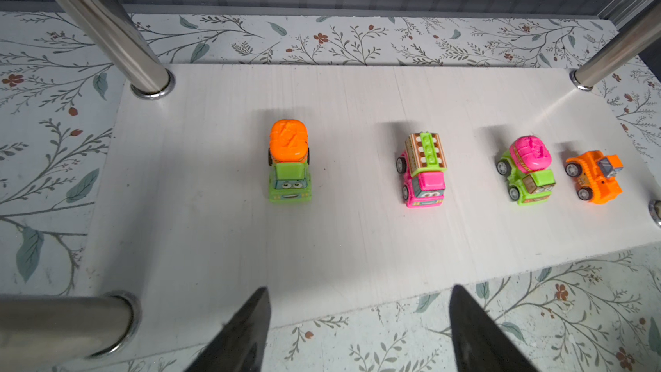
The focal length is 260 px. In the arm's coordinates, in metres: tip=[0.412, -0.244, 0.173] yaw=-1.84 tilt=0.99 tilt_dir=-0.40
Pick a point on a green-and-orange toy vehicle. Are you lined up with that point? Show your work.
Green-and-orange toy vehicle: pixel (290, 184)
Going straight down, the gripper lands at: (331, 306)
Offset right in the picture ≈ -0.033 m
Offset up in the picture ≈ 0.067 m
Picture right, in the arm's axes = (cos(yaw), sin(yaw)) = (cos(-1.84), sin(-1.84)) = (-0.266, -0.964)
Picture up, in the arm's axes = (-sin(yaw), cos(yaw)) = (0.964, -0.266)
Move = offset right · picture right + offset up · picture up = -0.033 · (-0.266, -0.964) + 0.067 · (0.964, -0.266) = (0.073, 0.014) m
Target = tip + move = (0.412, -0.244) + (0.073, 0.014) = (0.485, -0.230) m
Length of the move = √(0.073² + 0.014²) = 0.074 m
Lined up (within 0.02 m)? 0.074 ≥ 0.02, so no
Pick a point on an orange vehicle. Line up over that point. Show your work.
Orange vehicle: pixel (594, 169)
Going straight down, the gripper lands at: (331, 306)
Offset right in the picture ≈ 0.234 m
Offset up in the picture ≈ 0.100 m
Picture right, in the arm's axes = (cos(yaw), sin(yaw)) = (cos(-1.84), sin(-1.84)) = (-0.266, -0.964)
Picture up, in the arm's axes = (-sin(yaw), cos(yaw)) = (0.964, -0.266)
Move = offset right · picture right + offset up · picture up = 0.234 · (-0.266, -0.964) + 0.100 · (0.964, -0.266) = (0.034, -0.252) m
Target = tip + move = (0.412, -0.244) + (0.034, -0.252) = (0.446, -0.496) m
Length of the move = √(0.034² + (-0.252)²) = 0.254 m
Lined up already (within 0.02 m)? 0.254 ≥ 0.02, so no
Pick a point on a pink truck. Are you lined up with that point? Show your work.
Pink truck: pixel (423, 167)
Going straight down, the gripper lands at: (331, 306)
Offset right in the picture ≈ 0.060 m
Offset up in the picture ≈ 0.082 m
Picture right, in the arm's axes = (cos(yaw), sin(yaw)) = (cos(-1.84), sin(-1.84)) = (-0.266, -0.964)
Picture up, in the arm's axes = (-sin(yaw), cos(yaw)) = (0.964, -0.266)
Move = offset right · picture right + offset up · picture up = 0.060 · (-0.266, -0.964) + 0.082 · (0.964, -0.266) = (0.063, -0.080) m
Target = tip + move = (0.412, -0.244) + (0.063, -0.080) = (0.475, -0.324) m
Length of the move = √(0.063² + (-0.080)²) = 0.102 m
Lined up (within 0.02 m)? 0.102 ≥ 0.02, so no
